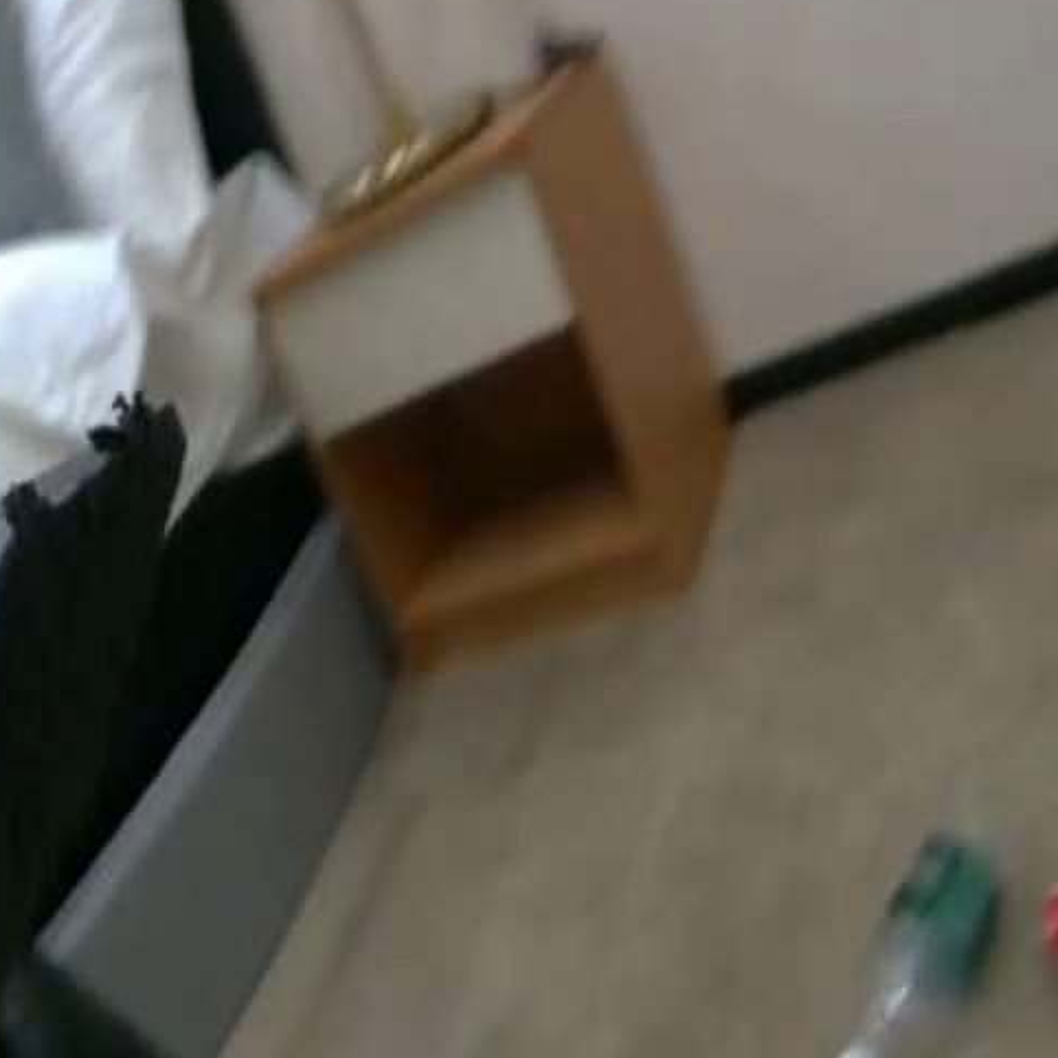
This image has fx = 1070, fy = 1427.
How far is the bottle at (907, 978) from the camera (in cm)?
64.9
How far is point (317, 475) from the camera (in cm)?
138.9
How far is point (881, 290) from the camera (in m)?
1.353
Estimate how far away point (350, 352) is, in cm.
123.8
